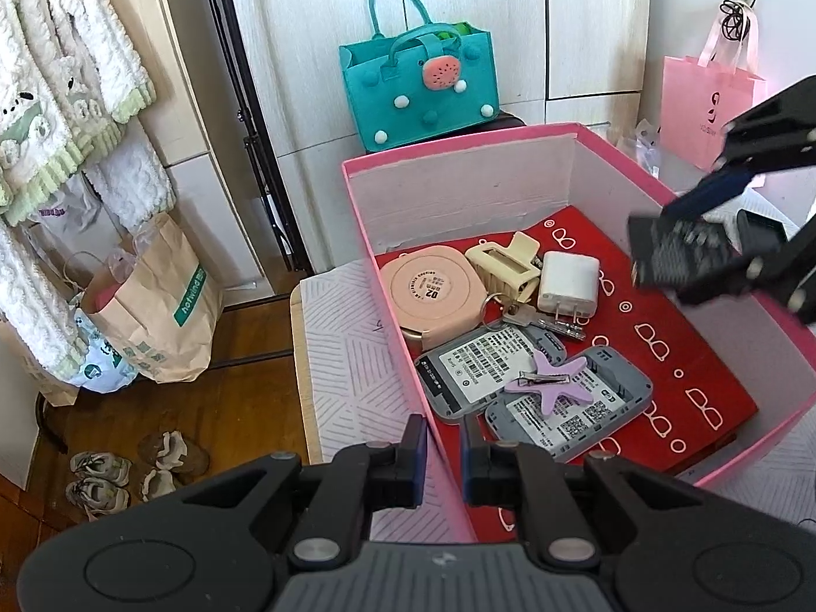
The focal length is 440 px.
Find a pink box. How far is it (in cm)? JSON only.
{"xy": [551, 135], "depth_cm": 33.8}
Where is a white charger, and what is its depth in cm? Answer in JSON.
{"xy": [568, 284], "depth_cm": 30.4}
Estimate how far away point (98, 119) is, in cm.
59.5
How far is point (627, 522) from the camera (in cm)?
6.3
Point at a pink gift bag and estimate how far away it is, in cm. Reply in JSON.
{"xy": [702, 109], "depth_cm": 81.1}
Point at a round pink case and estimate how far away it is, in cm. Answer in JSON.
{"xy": [431, 292], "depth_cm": 30.9}
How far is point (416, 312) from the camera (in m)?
0.30
